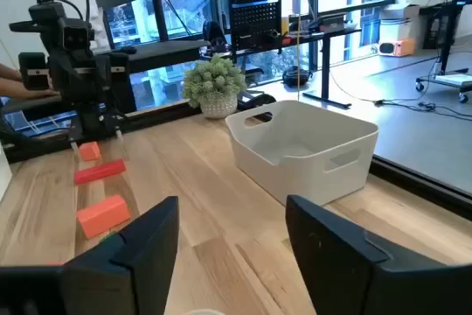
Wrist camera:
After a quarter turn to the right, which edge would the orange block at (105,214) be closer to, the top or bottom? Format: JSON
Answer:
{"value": "top"}
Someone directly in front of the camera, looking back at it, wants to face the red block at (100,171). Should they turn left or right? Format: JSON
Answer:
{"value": "right"}
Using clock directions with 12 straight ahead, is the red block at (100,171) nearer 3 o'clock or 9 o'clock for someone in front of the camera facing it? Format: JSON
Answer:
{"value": "3 o'clock"}
